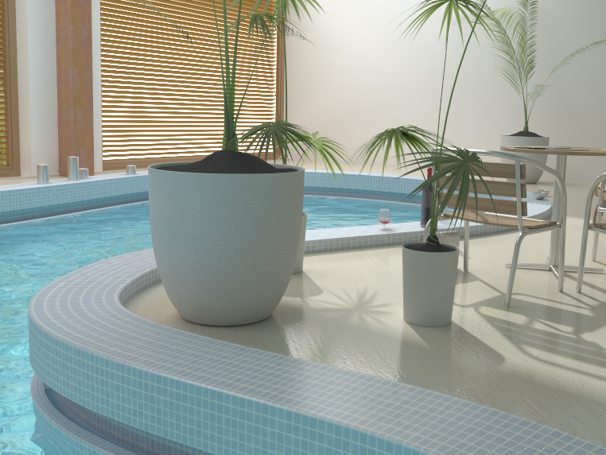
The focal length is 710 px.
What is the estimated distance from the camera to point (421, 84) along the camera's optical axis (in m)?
11.4

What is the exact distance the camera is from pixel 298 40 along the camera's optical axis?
12642mm

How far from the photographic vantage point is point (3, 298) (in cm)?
429

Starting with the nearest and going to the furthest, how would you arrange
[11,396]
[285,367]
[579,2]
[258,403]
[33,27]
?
[258,403] < [285,367] < [11,396] < [33,27] < [579,2]

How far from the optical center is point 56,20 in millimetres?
8709

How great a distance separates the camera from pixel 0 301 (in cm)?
424

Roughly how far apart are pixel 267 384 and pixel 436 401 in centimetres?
50

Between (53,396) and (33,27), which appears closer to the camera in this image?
(53,396)

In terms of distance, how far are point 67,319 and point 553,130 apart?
8.96 meters

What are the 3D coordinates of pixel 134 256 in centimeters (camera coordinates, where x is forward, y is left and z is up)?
(391, 91, -16)

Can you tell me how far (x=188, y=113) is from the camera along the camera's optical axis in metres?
11.4

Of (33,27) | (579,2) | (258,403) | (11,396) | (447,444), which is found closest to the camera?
(447,444)

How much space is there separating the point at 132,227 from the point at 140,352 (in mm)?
4654

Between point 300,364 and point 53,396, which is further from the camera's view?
point 53,396

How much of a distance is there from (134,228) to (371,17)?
6.66 m

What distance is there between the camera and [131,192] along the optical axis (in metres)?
8.46

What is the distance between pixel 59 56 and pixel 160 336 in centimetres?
712

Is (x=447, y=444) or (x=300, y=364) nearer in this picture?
(x=447, y=444)

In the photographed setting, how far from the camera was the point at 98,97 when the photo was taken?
9.36 metres

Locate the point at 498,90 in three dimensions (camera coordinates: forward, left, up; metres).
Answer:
(10.64, -3.00, 2.11)

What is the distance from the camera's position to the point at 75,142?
880cm

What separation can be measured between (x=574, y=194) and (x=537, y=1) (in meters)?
3.21

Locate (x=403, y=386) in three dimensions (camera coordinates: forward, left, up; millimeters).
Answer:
(2123, -303, -477)
